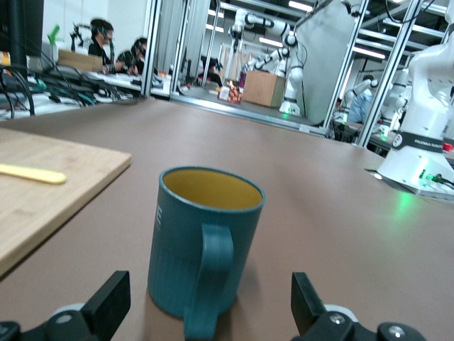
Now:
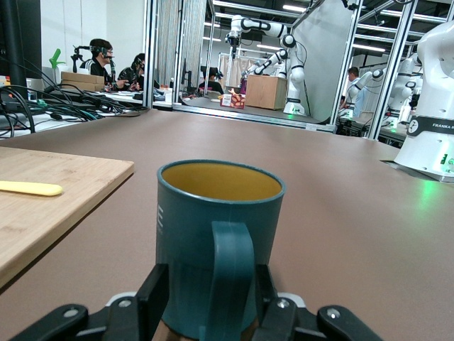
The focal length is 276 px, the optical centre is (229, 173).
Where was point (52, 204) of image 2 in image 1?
[57, 191]
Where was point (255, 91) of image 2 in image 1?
[253, 87]
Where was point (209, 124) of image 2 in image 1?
[205, 119]
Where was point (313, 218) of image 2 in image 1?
[293, 221]
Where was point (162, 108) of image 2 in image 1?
[160, 97]
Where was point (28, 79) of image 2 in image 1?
[27, 58]
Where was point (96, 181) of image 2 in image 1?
[97, 172]
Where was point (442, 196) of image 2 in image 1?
[414, 209]
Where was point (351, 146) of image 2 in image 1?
[340, 152]
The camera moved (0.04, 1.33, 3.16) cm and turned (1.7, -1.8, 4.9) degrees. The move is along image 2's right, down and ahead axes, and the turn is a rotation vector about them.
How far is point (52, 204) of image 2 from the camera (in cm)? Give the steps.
Same point in image 1: (57, 191)
Lens distortion: small
Corrected for the turn = (57, 191) rotated by (-1.7, 1.8, -4.9) degrees = (71, 213)
Disparity in x = 71 - 52 = 19 px
Pixels from centre = 71 - 229 = -158 px
Depth = (focal length · move right - pixels from centre · move ahead) / disparity = (276 · 0.04 - (-158) · 3.16) / 19 = (11.04 - (-499.28)) / 19 = 510.32 / 19 = 26.9 cm
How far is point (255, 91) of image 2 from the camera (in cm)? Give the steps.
Same point in image 1: (253, 87)
Lens distortion: small
Corrected for the turn = (253, 87) rotated by (-1.7, 1.8, -4.9) degrees = (254, 94)
Disparity in y = 94 - 91 = 3 px, too small to triangulate
Depth by eye ≈ 273.8 cm
